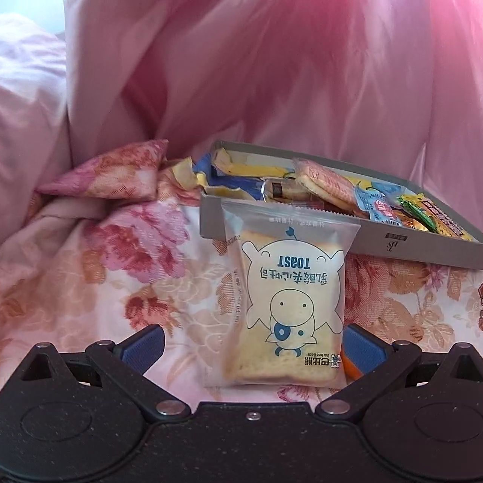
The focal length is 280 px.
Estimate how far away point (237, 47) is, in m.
0.321
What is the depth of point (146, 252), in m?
0.234
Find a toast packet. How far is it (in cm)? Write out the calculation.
Location: (287, 253)
Edge pixels: (275, 383), (291, 206)
Apparent size = √((291 − 275)² + (383 − 206)²) = 178 px
Physical size ≈ 12.2 cm
Distance = focal length × physical size ÷ apparent size = 280 × 12.2 ÷ 178 = 19.2 cm
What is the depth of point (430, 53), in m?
0.327
